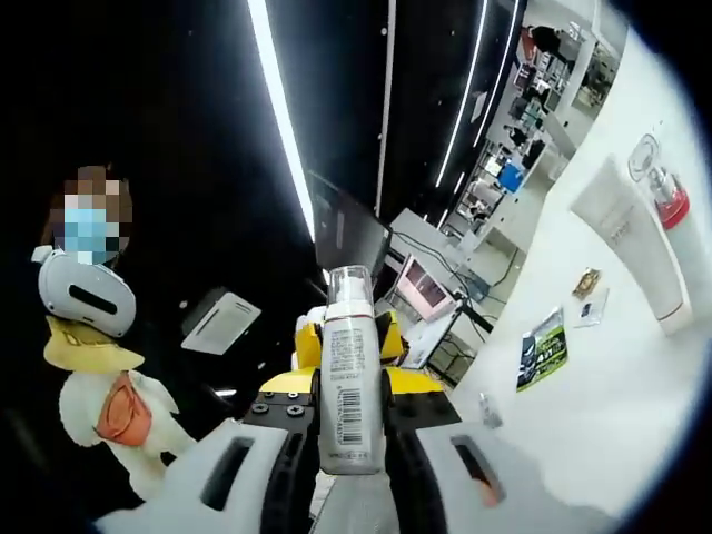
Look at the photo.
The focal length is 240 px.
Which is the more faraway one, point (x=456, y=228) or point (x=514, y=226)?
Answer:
point (x=456, y=228)
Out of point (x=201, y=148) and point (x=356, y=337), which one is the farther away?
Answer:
point (x=201, y=148)
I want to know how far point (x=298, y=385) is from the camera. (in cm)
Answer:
9
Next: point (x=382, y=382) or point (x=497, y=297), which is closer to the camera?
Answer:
point (x=382, y=382)
